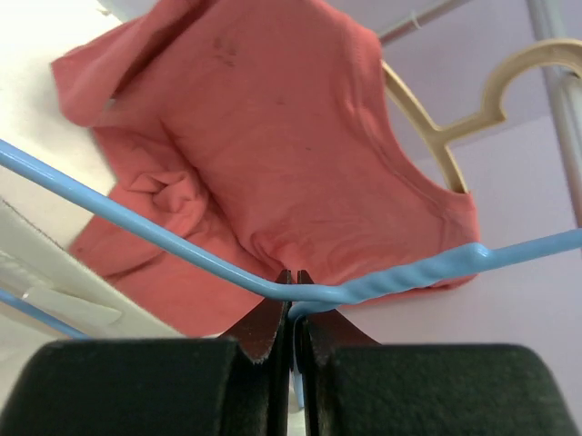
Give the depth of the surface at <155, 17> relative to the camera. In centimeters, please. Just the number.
29.6
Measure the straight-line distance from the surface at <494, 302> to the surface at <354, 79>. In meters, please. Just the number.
0.323
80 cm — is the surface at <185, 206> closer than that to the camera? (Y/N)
Y.
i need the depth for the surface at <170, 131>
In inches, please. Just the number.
17.8
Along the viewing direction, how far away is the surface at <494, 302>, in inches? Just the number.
17.1
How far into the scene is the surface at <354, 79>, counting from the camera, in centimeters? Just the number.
28.5
